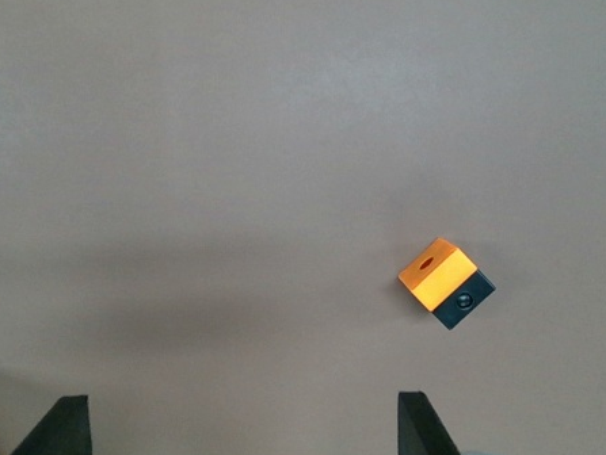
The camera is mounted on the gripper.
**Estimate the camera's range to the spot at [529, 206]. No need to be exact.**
Approximately 66 centimetres

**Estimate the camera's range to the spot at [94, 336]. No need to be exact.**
Approximately 67 centimetres

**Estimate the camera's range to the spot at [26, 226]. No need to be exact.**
Approximately 64 centimetres

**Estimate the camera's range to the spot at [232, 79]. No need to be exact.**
Approximately 63 centimetres

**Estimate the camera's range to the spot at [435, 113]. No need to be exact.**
Approximately 64 centimetres

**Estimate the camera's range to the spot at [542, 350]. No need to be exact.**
Approximately 69 centimetres

